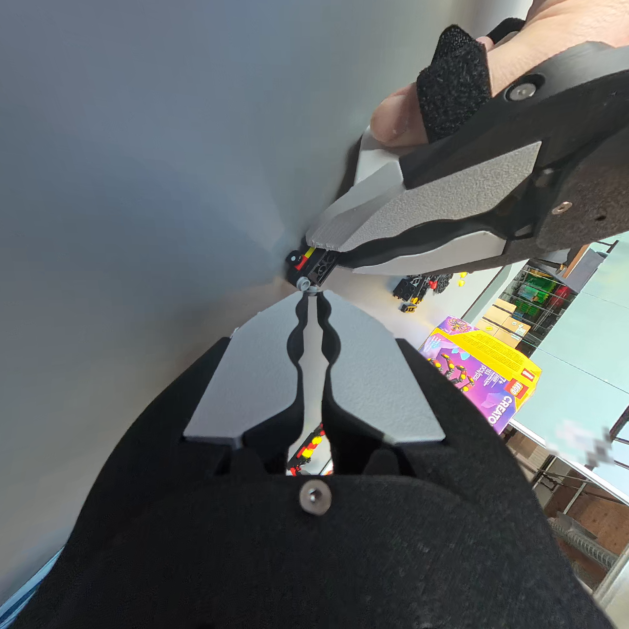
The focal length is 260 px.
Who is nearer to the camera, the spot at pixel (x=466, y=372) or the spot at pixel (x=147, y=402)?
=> In this photo, of the spot at pixel (x=466, y=372) and the spot at pixel (x=147, y=402), the one closer to the camera is the spot at pixel (x=147, y=402).
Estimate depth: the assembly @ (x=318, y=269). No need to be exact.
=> In this image, the depth of the assembly @ (x=318, y=269) is roughly 14 centimeters.
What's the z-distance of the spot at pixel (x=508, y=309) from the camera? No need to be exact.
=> In this image, the depth of the spot at pixel (x=508, y=309) is roughly 399 centimeters.
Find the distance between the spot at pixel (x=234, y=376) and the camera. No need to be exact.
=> The z-distance from the camera to the spot at pixel (x=234, y=376) is 8 centimeters.
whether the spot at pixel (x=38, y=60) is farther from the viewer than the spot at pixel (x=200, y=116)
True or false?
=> False
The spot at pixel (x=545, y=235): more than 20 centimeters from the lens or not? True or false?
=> False
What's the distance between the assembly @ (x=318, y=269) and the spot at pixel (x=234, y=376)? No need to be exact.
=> From the assembly @ (x=318, y=269) to the spot at pixel (x=234, y=376) it is 8 centimeters.
